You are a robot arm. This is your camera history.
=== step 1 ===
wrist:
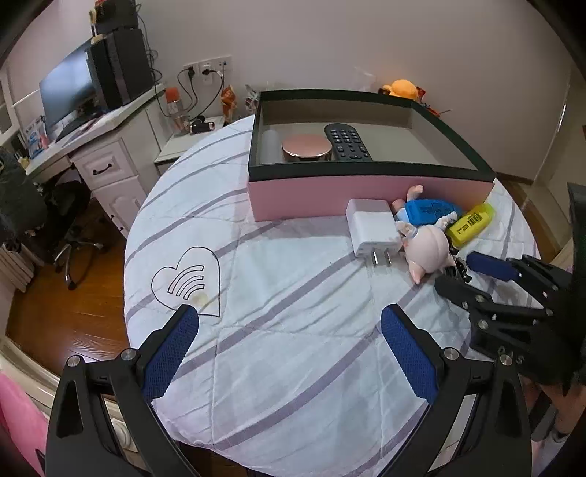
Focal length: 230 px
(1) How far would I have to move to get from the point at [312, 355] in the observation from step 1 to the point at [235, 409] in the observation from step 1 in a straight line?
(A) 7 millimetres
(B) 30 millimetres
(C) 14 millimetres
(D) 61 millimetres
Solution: (D)
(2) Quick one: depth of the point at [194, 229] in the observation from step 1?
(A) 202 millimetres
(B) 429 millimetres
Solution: (A)
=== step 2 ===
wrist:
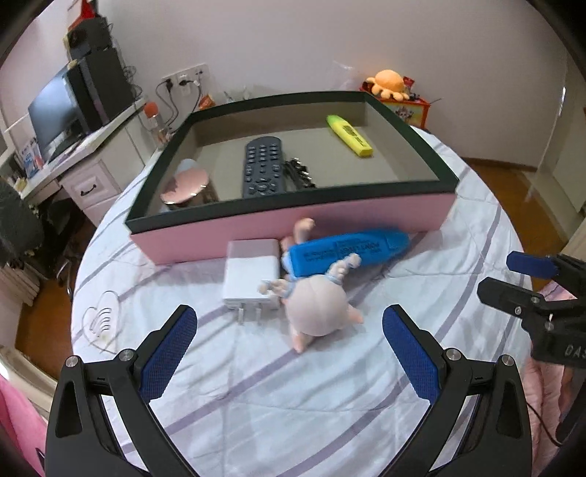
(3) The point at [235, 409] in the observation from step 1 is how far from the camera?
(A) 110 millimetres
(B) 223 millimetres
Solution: (A)
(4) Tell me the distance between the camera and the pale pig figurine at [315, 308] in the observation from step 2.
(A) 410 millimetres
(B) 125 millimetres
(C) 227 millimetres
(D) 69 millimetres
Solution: (B)
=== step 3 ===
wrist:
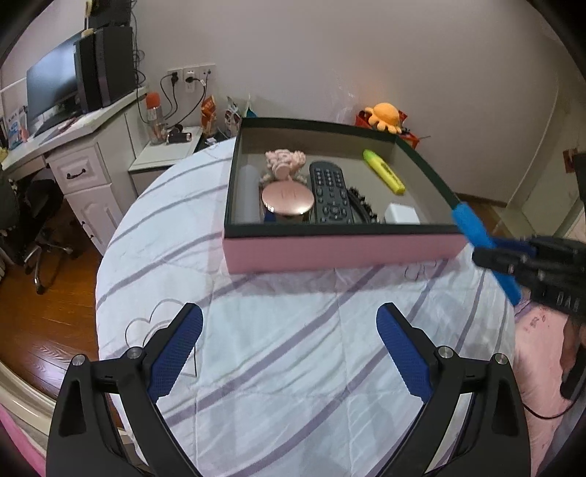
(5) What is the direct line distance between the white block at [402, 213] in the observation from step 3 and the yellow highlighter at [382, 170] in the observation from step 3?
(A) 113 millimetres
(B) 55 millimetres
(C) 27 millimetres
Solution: (A)
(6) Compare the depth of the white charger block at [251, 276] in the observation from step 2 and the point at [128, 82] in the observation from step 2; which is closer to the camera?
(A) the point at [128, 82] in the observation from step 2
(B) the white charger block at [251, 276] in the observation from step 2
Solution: (B)
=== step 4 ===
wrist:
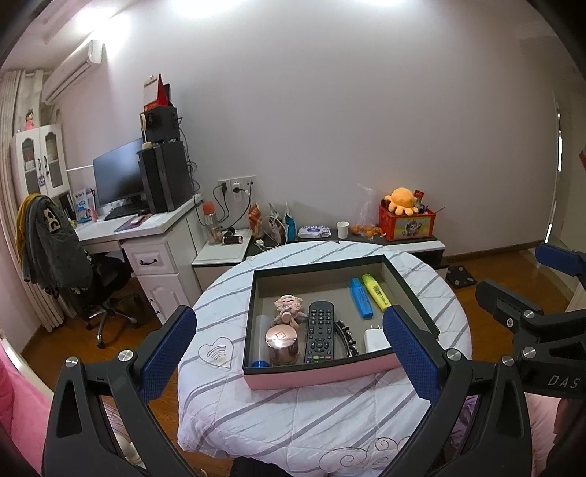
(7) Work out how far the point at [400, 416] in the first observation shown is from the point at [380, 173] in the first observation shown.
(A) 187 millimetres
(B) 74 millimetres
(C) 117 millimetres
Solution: (A)
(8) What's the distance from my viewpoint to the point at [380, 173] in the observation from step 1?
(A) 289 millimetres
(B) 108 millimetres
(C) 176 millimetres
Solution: (C)
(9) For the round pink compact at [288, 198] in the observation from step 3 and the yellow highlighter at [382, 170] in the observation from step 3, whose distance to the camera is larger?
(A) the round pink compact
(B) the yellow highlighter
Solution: (B)
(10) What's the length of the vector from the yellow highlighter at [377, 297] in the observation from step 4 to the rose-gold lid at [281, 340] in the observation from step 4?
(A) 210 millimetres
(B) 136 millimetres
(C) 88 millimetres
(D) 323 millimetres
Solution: (A)
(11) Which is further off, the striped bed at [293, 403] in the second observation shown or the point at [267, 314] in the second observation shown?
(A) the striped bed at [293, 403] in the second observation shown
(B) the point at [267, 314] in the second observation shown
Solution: (B)
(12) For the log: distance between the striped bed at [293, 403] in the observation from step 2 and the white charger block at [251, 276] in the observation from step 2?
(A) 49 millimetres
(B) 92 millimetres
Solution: (B)
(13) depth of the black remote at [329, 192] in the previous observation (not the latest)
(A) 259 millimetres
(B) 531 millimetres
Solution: (A)
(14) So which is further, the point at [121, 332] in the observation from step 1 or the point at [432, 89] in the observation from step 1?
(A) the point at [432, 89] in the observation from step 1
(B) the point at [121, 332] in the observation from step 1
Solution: (A)
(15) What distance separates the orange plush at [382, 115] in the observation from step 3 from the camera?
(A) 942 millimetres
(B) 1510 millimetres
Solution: (A)
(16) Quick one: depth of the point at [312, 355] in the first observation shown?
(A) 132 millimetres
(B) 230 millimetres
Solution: (A)
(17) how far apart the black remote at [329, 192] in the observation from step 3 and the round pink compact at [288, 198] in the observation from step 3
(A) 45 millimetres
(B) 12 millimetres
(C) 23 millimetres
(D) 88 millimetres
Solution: (D)
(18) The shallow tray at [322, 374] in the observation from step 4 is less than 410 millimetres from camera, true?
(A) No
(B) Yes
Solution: (B)
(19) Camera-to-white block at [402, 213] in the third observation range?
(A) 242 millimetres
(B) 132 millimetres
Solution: (A)
